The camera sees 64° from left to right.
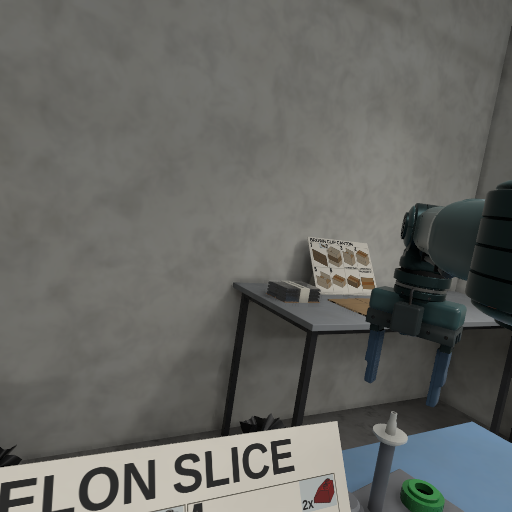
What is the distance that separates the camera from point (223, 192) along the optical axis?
74.69 inches

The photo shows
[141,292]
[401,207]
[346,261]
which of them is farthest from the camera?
[401,207]

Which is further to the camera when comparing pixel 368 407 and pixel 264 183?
pixel 368 407

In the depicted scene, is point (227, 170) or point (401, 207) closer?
point (227, 170)

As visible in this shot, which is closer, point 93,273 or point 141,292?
point 93,273

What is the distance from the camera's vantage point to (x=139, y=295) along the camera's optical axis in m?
1.792

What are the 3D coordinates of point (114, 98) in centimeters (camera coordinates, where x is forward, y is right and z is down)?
(160.3, -55.1, -61.4)

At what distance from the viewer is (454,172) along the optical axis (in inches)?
104.54

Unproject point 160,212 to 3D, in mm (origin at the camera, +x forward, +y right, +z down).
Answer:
(1771, -411, -187)

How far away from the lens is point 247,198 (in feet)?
6.440

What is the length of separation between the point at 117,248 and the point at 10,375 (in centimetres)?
63.4

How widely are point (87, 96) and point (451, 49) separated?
2100 millimetres

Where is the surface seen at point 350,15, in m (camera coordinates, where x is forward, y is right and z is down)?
(2.060, 0.473, -1.204)

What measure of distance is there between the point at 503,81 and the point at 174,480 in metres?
3.232

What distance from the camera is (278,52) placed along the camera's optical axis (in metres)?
1.905

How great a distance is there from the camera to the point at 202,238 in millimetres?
1887

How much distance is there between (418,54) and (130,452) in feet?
8.652

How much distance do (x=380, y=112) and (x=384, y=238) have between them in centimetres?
71.6

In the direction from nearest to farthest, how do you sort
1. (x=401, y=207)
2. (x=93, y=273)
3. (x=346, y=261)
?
(x=93, y=273) → (x=346, y=261) → (x=401, y=207)

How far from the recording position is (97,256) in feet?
5.505

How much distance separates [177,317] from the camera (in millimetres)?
1897

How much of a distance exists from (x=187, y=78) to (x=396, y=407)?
7.635ft

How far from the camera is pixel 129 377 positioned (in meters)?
1.837
